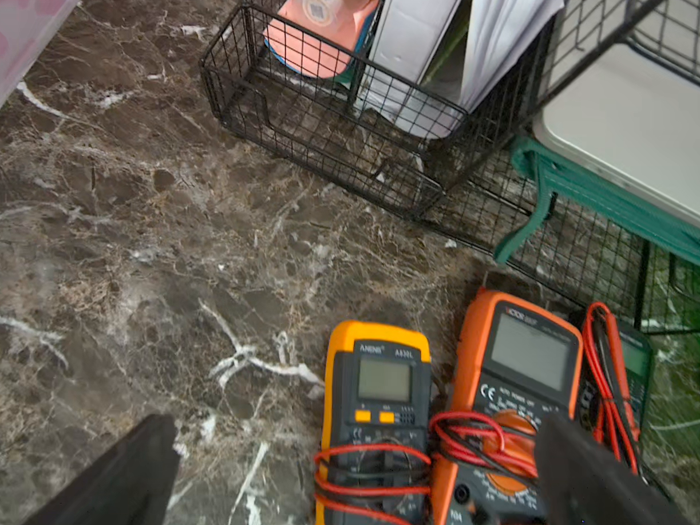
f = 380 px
(1) If you want to line up with the orange multimeter at (517, 367), is it a left or a right move?
Solution: Right.
(2) Is the orange multimeter at (517, 367) still farther away than 200 mm along the line the tool tip is pointing? True or false?
Solution: False.
